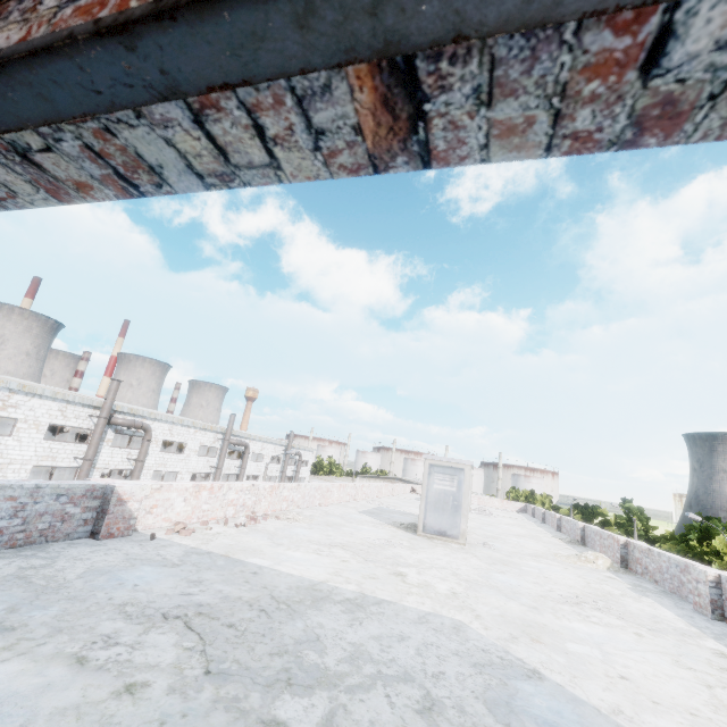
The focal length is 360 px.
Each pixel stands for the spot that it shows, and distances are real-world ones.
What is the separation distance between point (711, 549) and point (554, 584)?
45046 millimetres

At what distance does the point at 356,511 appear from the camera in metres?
13.9

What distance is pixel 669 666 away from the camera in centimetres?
429

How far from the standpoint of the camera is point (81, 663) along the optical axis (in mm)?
2650

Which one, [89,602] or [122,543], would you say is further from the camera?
[122,543]

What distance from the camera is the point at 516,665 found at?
12.1ft

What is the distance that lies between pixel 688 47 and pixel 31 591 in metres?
5.53

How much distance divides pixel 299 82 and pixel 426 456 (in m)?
11.2

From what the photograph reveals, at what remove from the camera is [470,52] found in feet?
1.51

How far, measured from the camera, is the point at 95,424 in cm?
2425

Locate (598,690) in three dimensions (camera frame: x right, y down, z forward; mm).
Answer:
(2238, 3116, 3469)

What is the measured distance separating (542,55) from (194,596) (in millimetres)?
5166

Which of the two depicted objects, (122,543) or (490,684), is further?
(122,543)

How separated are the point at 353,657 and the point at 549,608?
4.04 meters

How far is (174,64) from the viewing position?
50 cm

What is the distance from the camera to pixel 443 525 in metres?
10.5

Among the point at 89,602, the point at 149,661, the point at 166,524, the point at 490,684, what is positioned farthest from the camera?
the point at 166,524

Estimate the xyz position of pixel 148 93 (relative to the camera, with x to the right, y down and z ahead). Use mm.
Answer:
(-326, -409, 551)

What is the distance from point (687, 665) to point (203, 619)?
5677mm

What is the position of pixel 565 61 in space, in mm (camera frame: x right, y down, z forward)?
(251, -375, 452)

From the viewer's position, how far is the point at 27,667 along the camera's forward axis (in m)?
2.53

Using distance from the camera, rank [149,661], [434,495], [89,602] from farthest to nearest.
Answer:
[434,495] > [89,602] > [149,661]

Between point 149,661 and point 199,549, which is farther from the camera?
point 199,549
